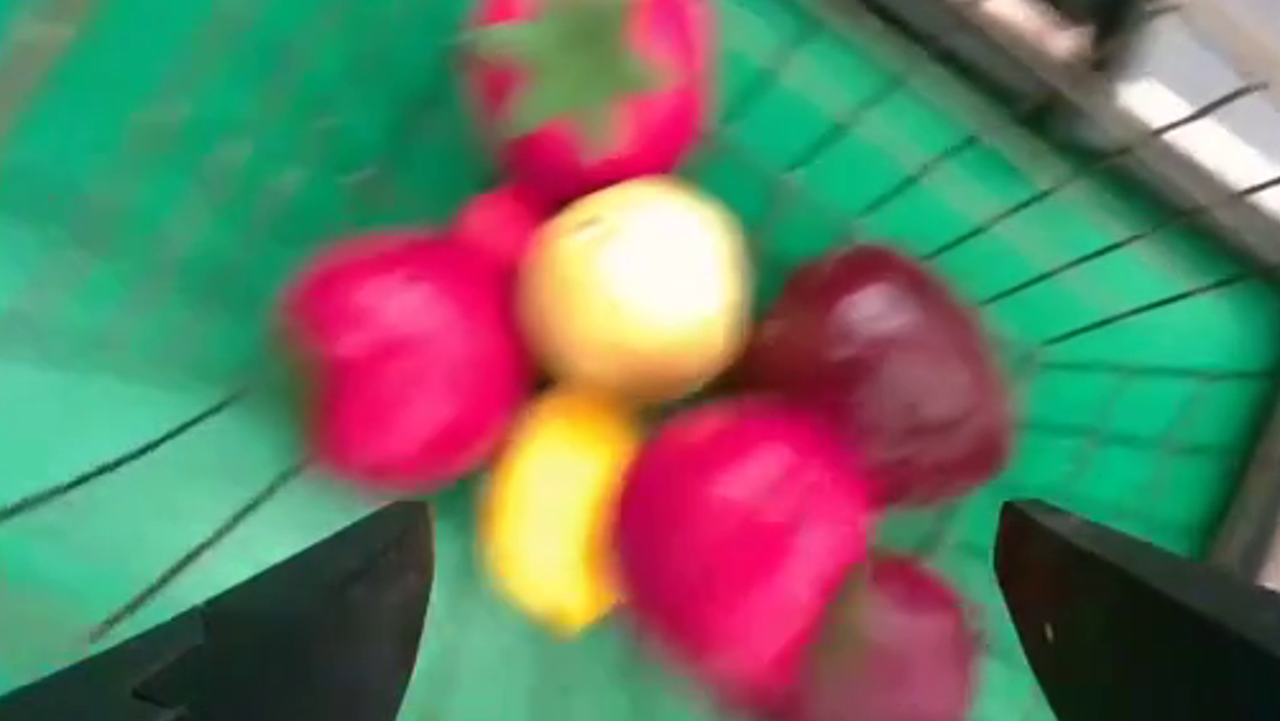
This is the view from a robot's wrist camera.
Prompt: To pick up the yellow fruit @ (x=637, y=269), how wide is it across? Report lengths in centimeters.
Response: 5.8 cm.

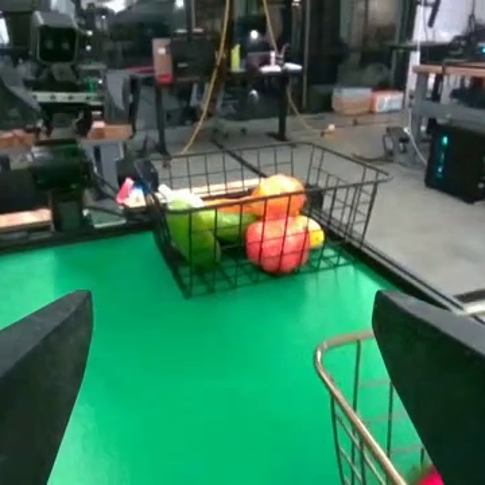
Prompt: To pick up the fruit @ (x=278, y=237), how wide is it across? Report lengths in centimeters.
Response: 7.9 cm.

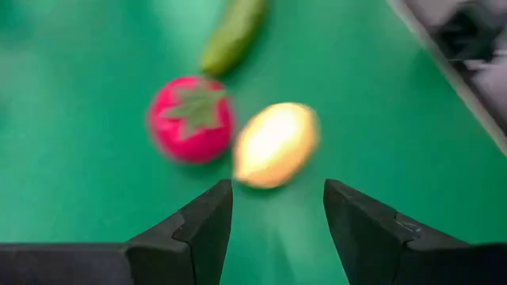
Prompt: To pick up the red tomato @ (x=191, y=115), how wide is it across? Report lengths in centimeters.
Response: 6.5 cm.

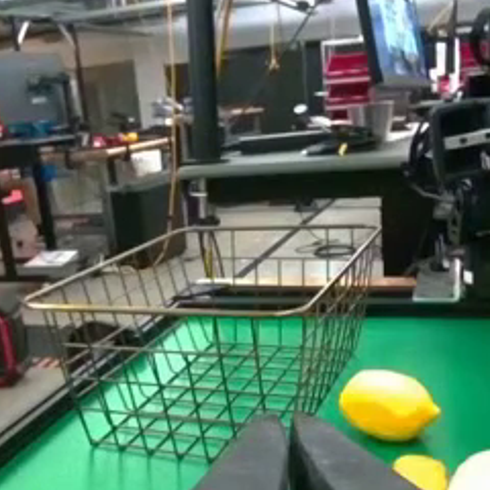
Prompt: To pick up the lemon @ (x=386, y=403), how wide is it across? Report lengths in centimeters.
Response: 6.1 cm.

